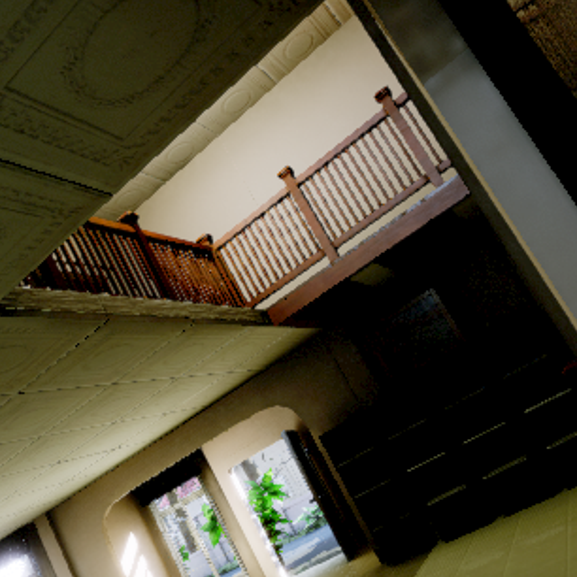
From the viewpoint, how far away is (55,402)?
15.8 ft

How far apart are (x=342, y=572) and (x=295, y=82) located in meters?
6.39

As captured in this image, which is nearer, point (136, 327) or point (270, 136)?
point (136, 327)

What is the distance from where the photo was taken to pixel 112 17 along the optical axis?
6.46 ft

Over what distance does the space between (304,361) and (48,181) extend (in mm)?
5402

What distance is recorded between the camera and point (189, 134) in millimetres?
7994

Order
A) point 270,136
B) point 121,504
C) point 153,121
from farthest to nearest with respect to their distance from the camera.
point 121,504
point 270,136
point 153,121

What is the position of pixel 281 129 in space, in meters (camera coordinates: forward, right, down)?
(7.95, -0.10, -1.95)

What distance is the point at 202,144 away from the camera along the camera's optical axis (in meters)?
8.31

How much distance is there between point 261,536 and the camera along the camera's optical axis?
32.4ft

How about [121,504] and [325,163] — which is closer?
[325,163]

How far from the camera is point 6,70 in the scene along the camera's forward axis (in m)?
1.93

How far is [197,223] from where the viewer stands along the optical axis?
27.5ft

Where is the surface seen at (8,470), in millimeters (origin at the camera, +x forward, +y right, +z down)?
(5913, -2869, 1870)

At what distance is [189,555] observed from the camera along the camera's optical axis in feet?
77.4

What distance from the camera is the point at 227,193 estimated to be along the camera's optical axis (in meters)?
8.22

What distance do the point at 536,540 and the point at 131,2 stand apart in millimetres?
4758

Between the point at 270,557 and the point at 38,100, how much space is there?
928 cm

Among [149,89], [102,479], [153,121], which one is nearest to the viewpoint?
[149,89]

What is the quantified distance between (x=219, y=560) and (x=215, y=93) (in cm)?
2358

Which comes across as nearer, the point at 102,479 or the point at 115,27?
the point at 115,27

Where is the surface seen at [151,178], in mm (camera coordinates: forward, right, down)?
(8384, -1861, -1437)

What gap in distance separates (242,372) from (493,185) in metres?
6.30
